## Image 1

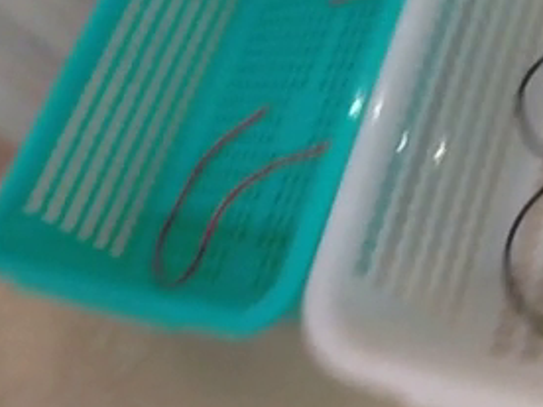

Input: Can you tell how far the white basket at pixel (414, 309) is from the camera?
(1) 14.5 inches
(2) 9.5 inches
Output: (1) 14.5 inches
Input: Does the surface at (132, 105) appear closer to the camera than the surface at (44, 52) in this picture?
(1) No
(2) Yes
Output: (2) Yes
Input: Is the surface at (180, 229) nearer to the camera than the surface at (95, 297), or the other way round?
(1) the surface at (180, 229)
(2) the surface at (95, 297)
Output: (2) the surface at (95, 297)
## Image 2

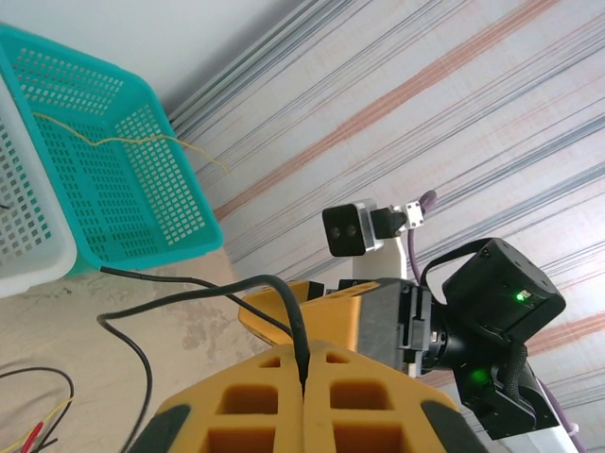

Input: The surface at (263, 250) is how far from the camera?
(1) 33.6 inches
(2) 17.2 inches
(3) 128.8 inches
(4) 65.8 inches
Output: (1) 33.6 inches
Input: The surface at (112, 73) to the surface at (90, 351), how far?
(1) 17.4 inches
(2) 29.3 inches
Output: (1) 17.4 inches
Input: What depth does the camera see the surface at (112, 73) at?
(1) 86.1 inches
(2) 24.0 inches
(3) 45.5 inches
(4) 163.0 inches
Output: (2) 24.0 inches
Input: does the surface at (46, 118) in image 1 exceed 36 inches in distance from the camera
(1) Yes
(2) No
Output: (2) No
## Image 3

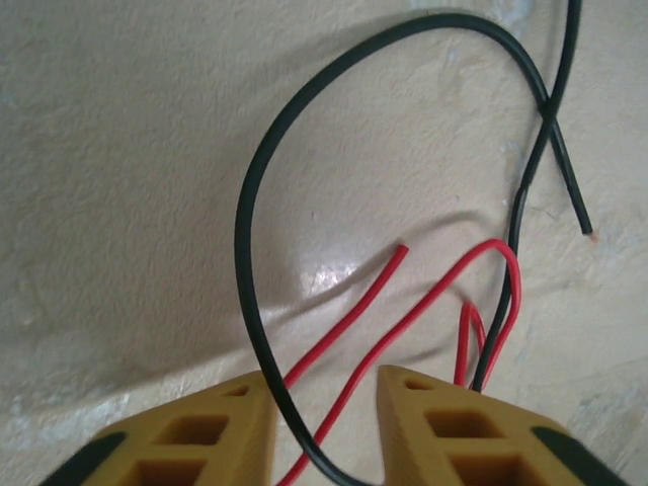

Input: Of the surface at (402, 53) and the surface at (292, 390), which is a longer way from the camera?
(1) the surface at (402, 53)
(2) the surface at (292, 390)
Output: (2) the surface at (292, 390)
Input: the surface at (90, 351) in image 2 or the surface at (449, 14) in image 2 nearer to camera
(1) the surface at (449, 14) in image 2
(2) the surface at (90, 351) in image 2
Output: (2) the surface at (90, 351) in image 2
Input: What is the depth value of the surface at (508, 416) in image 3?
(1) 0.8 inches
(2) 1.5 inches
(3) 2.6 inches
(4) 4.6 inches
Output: (3) 2.6 inches
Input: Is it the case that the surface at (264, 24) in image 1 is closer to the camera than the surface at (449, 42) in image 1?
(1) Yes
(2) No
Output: (2) No
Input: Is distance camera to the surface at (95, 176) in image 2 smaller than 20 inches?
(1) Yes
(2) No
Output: (2) No
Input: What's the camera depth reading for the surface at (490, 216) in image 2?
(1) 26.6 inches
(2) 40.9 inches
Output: (1) 26.6 inches
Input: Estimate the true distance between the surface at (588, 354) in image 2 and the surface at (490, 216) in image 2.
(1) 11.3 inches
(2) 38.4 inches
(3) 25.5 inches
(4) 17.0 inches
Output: (1) 11.3 inches
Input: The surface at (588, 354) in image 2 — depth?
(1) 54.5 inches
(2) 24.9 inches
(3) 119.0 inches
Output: (2) 24.9 inches
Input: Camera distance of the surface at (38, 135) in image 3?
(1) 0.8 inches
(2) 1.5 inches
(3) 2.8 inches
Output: (3) 2.8 inches
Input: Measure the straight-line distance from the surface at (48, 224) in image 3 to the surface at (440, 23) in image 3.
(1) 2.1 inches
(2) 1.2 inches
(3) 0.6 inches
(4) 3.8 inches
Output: (4) 3.8 inches
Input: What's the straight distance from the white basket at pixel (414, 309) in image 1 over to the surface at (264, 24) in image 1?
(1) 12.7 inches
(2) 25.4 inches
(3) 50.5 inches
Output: (1) 12.7 inches
